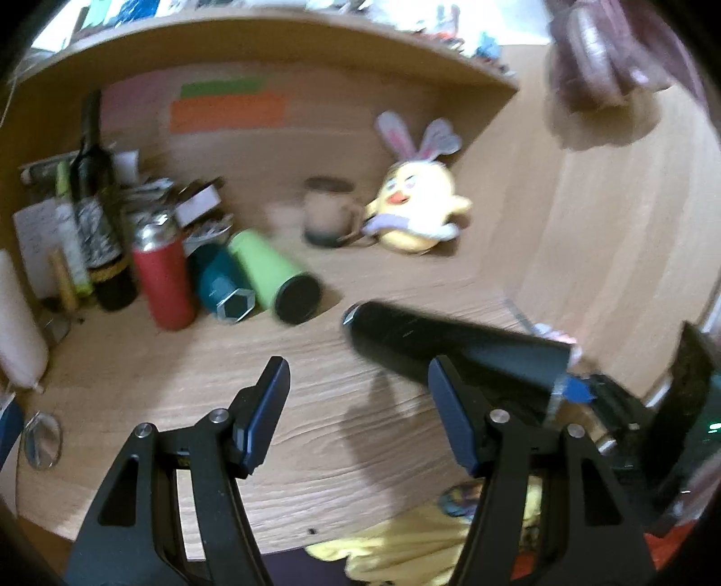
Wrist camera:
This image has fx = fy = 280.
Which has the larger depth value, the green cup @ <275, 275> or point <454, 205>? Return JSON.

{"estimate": "point <454, 205>"}

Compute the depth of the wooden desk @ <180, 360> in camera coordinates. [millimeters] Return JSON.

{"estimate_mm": 240}

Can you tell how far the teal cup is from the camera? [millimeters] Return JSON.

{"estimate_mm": 276}

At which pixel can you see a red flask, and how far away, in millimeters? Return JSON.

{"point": [165, 275], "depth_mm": 234}

